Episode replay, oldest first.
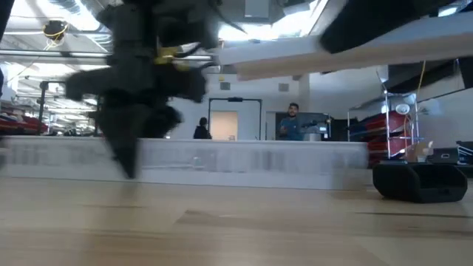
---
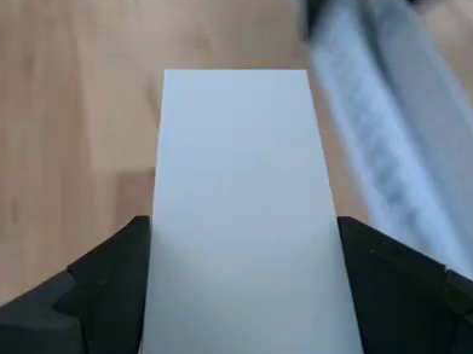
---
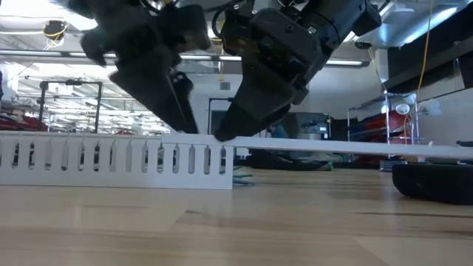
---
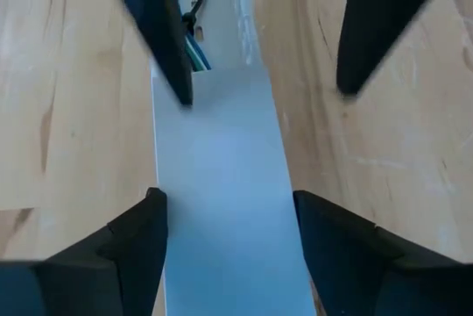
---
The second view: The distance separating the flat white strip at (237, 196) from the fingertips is 1.4 centimeters.
